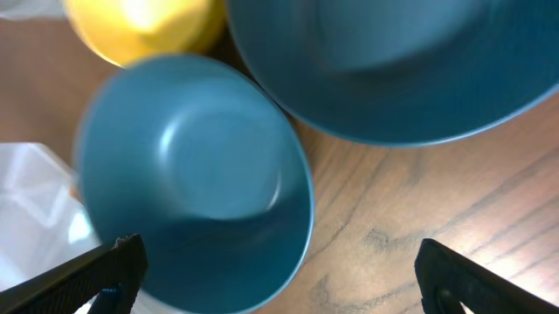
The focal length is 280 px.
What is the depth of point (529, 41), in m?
0.14
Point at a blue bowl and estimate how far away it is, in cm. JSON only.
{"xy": [193, 167], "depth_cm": 24.6}
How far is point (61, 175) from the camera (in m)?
0.29
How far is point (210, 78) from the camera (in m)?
0.21
